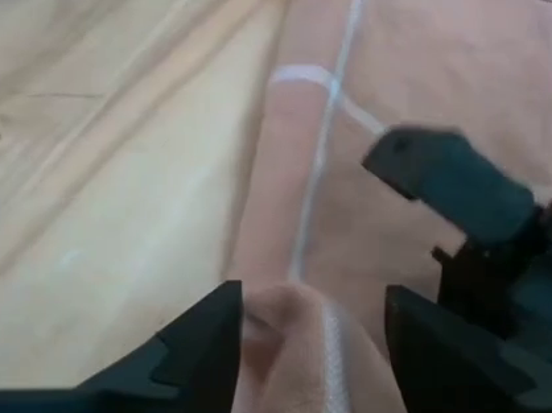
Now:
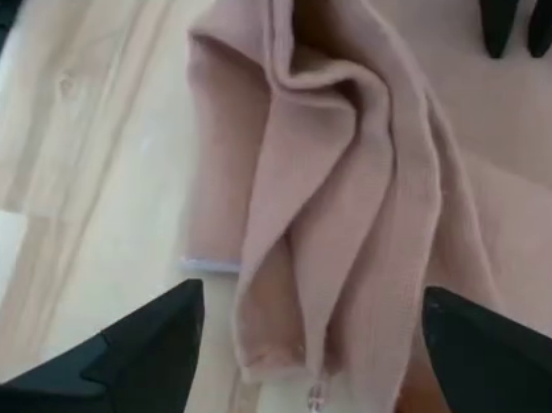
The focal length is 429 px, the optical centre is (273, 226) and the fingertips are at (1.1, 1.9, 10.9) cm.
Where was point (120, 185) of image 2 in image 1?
[11, 301]
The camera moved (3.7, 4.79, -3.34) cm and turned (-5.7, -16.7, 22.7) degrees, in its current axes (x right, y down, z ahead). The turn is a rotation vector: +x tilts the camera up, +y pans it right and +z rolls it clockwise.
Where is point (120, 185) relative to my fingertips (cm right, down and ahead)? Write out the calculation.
Same point in image 1: (11, 301)
Lens distortion: small
Without the rotation = (11, 301) rotated by (5.7, 16.7, -22.7) degrees = (194, 313)
Shift in y = 313 - 185 = 128 px
Pixels from centre = 313 - 226 = 87 px
Depth = (focal length × move down - pixels from centre × move ahead) / shift = (429 × 4.79 - 87 × (-3.34)) / 128 = (2054.91 - (-290.58)) / 128 = 2345.49 / 128 = 18.3 cm
Right of the camera = (x - centre x) × depth / focal length = (120 - 273) × 18.3 / 429 = -6.5 cm
Down from the camera = (y - centre y) × depth / focal length = (185 - 226) × 18.3 / 429 = -1.7 cm
Offset = (right, down, depth) - fingertips = (-6.5, -1.7, 18.3) - (1.1, 1.9, 10.9) = (-7.6, -3.6, 7.4) cm
Would the fingertips close on that exact spot? no
